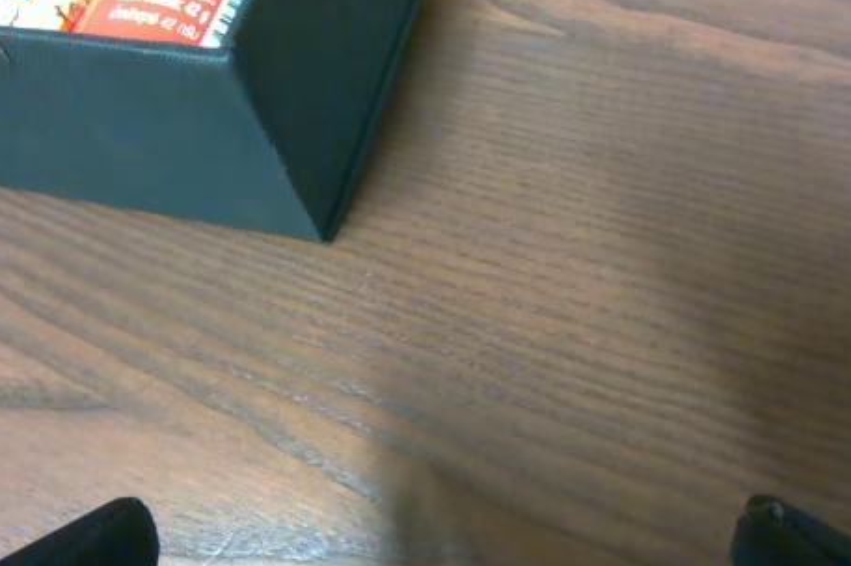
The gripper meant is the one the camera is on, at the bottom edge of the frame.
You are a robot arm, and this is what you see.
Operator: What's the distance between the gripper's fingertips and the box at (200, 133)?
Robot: About 120 mm.
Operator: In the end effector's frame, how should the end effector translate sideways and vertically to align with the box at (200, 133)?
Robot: 61 mm left, then 51 mm up.
